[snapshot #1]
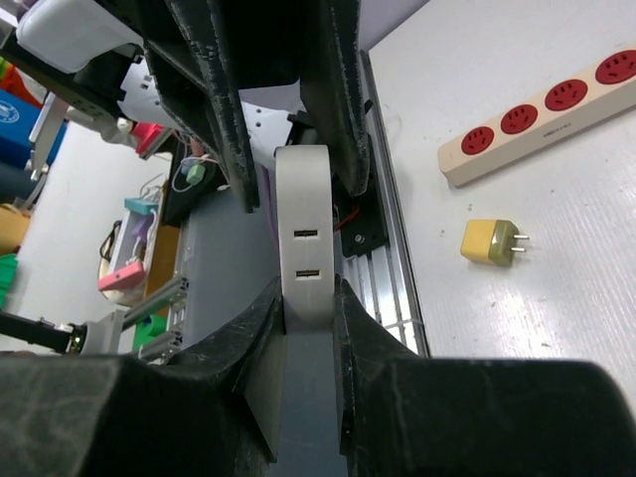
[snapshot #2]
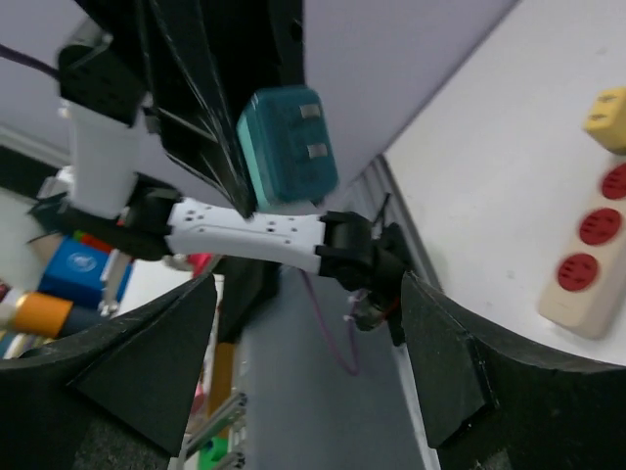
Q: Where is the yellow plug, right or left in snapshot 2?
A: right
